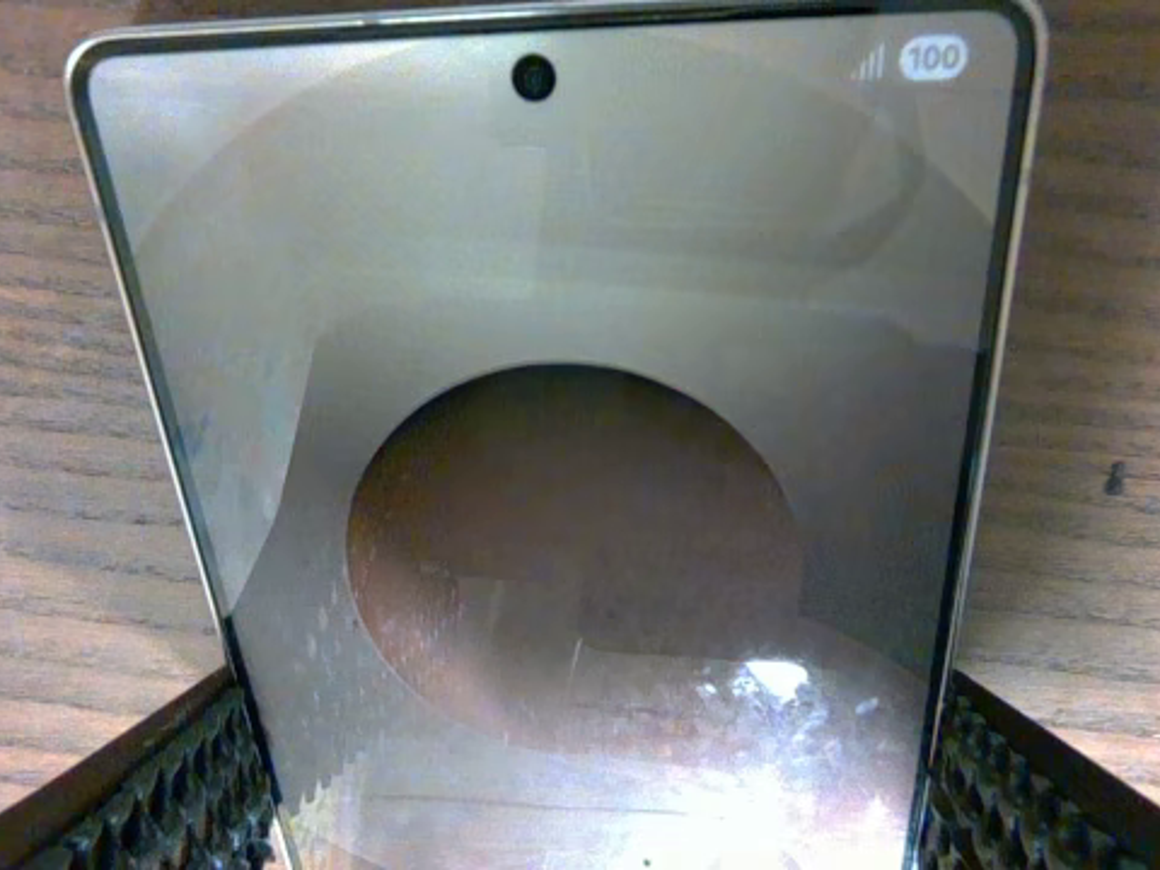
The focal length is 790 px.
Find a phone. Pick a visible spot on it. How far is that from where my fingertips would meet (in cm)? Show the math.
Where the fingertips would meet: at (602, 714), depth ≈ 9.5 cm
Phone: at (564, 257), depth ≈ 7.0 cm
Ahead = object depth - fingertip depth = 7.0 - 9.5 = -2.5 cm
Right of the fingertips ≈ -0.3 cm
Down from the fingertips ≈ -5.0 cm
Total distance = sqrt(ahead^2 + right^2 + down^2) = sqrt((-2.5)^2 + (-0.3)^2 + (-5.0)^2) = 5.6 cm
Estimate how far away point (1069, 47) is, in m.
0.066
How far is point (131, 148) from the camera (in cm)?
6.8
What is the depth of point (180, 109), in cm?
6.7
